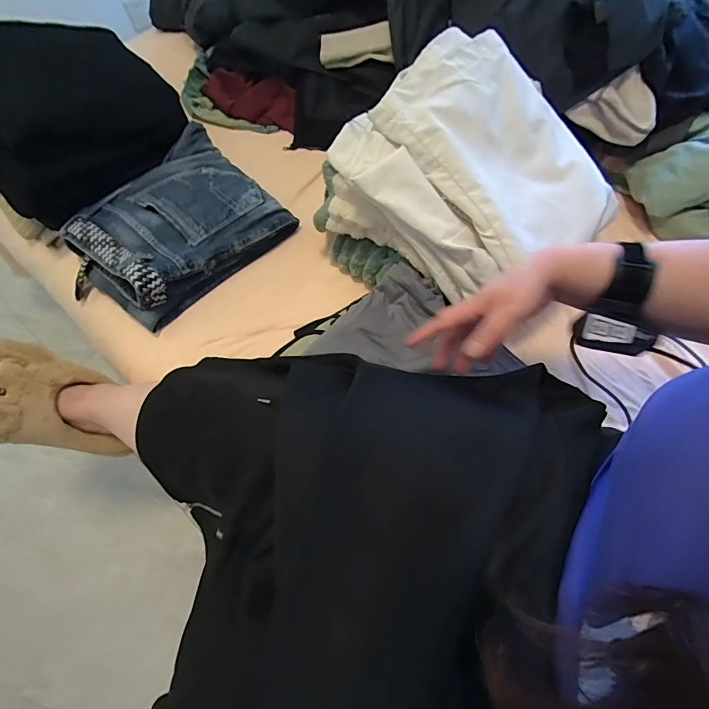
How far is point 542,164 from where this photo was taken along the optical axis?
0.539 m

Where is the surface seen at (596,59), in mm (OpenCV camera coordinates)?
(383, -467, 620)

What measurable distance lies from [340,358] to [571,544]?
0.275 meters

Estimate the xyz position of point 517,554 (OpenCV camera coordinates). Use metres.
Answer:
(0.126, 0.155, 0.303)

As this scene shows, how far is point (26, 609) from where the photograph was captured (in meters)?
0.889

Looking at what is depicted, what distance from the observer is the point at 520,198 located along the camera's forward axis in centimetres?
52.2

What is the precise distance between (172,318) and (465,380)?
0.482m

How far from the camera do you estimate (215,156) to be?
0.732m

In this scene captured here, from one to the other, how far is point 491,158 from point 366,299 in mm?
250

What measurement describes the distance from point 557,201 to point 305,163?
0.498 m

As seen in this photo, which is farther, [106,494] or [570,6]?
[106,494]

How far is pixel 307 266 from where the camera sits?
0.687 m

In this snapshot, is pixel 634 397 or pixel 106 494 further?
pixel 106 494

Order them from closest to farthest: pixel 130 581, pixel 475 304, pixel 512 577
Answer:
pixel 512 577, pixel 475 304, pixel 130 581

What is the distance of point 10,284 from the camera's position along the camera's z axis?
4.294ft

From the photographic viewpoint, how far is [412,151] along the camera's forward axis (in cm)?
49.8

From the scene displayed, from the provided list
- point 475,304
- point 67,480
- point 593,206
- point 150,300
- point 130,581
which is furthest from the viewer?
point 67,480

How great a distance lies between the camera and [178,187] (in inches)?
26.51

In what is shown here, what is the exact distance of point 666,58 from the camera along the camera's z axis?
0.629m

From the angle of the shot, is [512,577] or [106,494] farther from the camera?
[106,494]

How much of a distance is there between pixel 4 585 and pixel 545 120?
4.704 feet

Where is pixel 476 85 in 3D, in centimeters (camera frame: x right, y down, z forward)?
(16.1, -35.4, 51.5)

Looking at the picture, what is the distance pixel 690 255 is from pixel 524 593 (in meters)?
0.323
